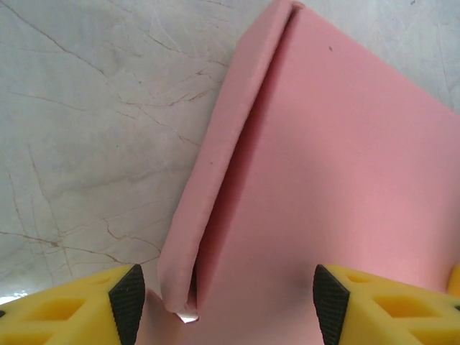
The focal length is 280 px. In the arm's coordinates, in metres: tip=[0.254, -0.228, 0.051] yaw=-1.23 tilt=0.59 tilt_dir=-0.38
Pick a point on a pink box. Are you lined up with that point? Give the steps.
Pink box: pixel (328, 162)
Spot straight below the gripper: (228, 280)
Error right in the picture ≈ 0.038 m
Error up in the picture ≈ 0.038 m
Picture right, in the arm's axes = (cos(yaw), sin(yaw)) = (cos(-1.23), sin(-1.23)) = (0.334, -0.942)
Picture up, in the arm's axes = (-sin(yaw), cos(yaw)) = (0.942, 0.334)
Move = error right · picture right + error up · picture up = 0.038 · (0.334, -0.942) + 0.038 · (0.942, 0.334) = (0.048, -0.023) m
Goal = tip + move = (0.254, -0.228) + (0.048, -0.023) = (0.302, -0.251) m
Length of the move = √(0.048² + (-0.023)²) = 0.053 m
Lined up (within 0.02 m)? 0.053 ≥ 0.02, so no
